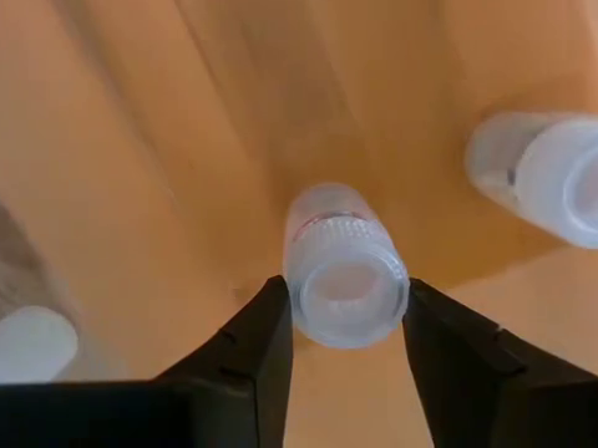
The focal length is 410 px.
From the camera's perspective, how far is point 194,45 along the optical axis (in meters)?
0.15

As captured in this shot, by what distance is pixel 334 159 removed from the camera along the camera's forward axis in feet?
0.52

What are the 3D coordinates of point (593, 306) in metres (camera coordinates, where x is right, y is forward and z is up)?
(0.130, 0.171, -0.036)

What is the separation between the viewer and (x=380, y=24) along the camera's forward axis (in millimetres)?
144

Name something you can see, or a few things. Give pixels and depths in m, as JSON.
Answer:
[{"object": "bottle", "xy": [344, 285], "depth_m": 0.098}]

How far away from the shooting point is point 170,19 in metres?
0.15

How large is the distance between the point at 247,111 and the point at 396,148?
59 millimetres

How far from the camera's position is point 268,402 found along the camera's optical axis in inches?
2.81

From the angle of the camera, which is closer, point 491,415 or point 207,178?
point 491,415

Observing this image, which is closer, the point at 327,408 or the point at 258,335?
the point at 258,335

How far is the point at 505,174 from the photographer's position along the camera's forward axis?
11.5 centimetres

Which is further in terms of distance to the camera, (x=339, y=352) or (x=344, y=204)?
(x=339, y=352)

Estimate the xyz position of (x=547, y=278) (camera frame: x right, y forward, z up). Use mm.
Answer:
(107, 168, -23)

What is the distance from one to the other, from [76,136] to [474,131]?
154 mm

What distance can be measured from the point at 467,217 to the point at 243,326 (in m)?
0.12

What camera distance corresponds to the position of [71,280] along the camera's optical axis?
178 mm

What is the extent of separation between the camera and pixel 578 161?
9.5cm

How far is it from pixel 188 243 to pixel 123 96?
6.2cm
